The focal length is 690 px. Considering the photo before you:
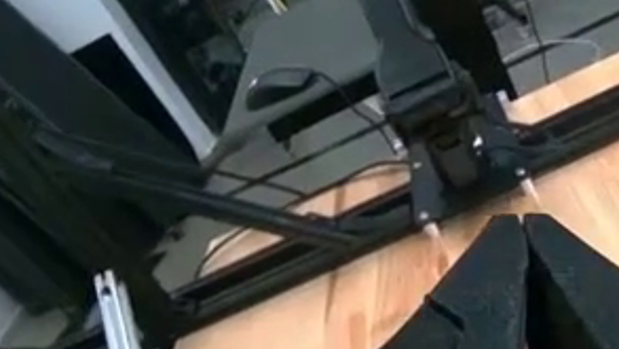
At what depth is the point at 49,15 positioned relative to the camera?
138.67 inches

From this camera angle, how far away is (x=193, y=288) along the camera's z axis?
815 mm

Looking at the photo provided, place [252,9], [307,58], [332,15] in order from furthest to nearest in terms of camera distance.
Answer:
[252,9] > [332,15] > [307,58]

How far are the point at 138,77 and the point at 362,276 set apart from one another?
3.206 metres

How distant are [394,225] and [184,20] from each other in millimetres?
3181

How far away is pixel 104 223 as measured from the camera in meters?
0.768

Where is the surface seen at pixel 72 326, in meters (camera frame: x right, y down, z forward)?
(-0.938, 0.616, 3.138)

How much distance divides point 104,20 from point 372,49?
2802mm

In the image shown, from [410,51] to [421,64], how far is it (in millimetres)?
17

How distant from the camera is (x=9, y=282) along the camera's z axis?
131.17 inches

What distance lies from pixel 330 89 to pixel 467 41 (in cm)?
21.7

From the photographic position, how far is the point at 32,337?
10.669ft

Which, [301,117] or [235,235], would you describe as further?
[301,117]

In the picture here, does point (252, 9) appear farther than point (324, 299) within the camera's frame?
Yes

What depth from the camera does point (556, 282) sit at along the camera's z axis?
7.7 cm

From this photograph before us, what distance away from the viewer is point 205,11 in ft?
11.900

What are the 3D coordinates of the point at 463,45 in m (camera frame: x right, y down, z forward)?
(0.229, -0.192, 0.993)

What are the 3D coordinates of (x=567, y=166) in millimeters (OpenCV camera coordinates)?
(260, -7, 661)

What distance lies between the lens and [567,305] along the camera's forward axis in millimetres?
73

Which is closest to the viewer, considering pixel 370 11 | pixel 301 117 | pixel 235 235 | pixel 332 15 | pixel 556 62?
pixel 370 11

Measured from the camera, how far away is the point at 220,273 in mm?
818

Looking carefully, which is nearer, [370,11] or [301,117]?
[370,11]

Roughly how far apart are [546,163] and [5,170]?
20.06 inches
